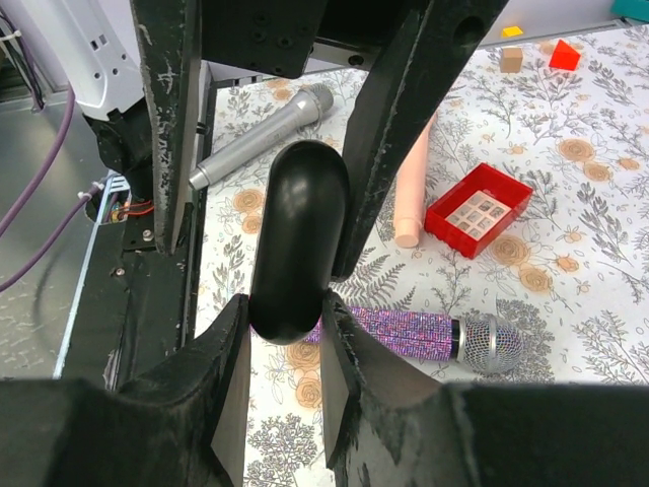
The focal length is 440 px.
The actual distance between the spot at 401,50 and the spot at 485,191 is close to 43.4cm.
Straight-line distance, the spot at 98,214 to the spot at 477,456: 60.8cm.
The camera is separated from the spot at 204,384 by 7.3cm.
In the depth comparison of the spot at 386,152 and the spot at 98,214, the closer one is the spot at 386,152.
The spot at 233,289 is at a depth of 47.0cm.
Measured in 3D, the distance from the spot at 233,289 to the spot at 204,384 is 40.6cm.
